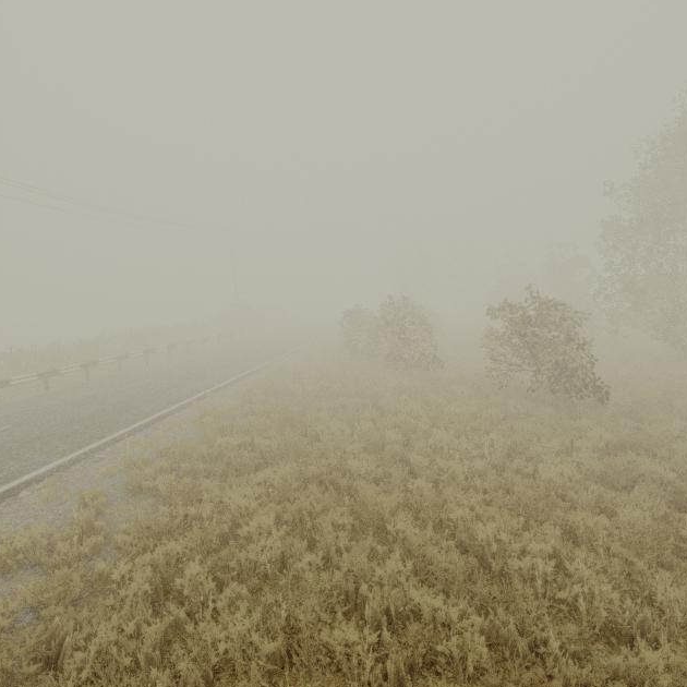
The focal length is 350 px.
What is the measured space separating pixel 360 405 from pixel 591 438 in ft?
20.2

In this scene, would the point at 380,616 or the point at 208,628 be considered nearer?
the point at 208,628

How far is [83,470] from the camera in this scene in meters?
7.95

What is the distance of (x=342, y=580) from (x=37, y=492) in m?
6.69

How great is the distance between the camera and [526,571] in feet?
14.3

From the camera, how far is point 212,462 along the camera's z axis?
7.56 metres

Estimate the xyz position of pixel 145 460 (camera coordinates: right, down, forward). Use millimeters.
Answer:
(-4495, 2672, 7909)

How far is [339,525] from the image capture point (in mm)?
5799

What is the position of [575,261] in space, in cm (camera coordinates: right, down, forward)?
(1897, -670, 2861)

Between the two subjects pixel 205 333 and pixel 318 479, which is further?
pixel 205 333

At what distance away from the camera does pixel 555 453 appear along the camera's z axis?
26.2 feet

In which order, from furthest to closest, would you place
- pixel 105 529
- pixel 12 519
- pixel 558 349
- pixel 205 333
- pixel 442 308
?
pixel 442 308, pixel 205 333, pixel 558 349, pixel 12 519, pixel 105 529

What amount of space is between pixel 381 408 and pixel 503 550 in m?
6.60

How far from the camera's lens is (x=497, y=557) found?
483 centimetres

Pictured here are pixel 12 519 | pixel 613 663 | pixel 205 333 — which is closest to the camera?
pixel 613 663

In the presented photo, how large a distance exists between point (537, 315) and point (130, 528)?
1181 centimetres

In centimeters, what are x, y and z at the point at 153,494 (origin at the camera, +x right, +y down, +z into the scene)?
(-374, 298, 685)

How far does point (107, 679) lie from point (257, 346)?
23.0 m

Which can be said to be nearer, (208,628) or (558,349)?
(208,628)

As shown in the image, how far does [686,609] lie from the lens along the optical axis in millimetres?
3902

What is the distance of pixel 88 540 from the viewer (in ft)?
17.2

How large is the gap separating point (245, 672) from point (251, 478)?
3822 mm
